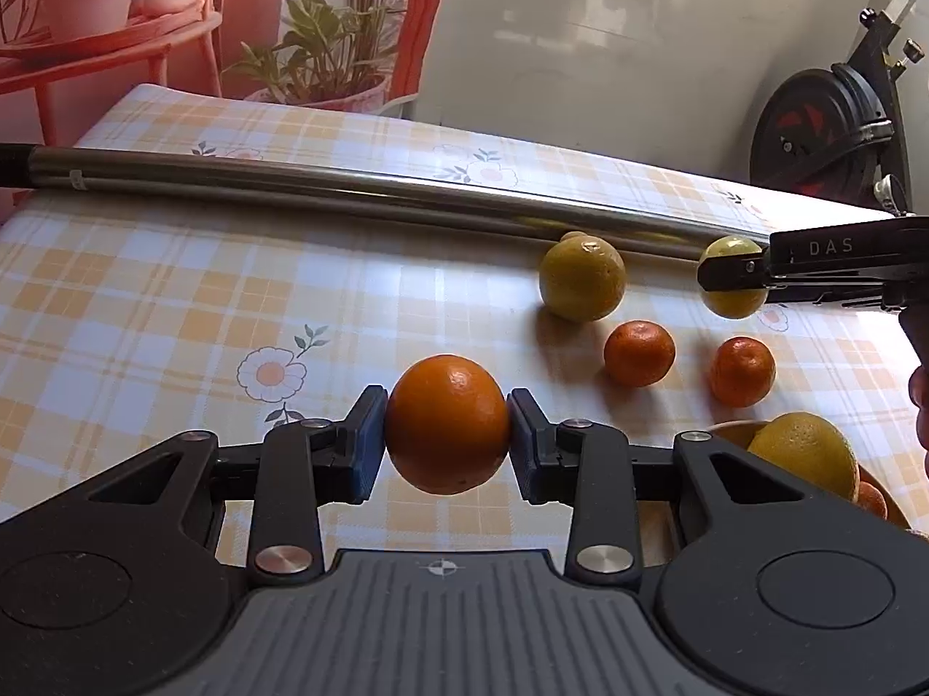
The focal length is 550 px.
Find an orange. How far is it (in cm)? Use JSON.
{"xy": [447, 423], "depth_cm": 12.7}
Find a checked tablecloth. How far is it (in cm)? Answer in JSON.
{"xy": [163, 288], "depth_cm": 25.6}
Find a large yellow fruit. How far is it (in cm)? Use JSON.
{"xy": [804, 452], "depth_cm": 18.0}
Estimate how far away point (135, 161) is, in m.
0.30
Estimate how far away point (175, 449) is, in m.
0.09
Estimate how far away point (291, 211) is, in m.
0.32
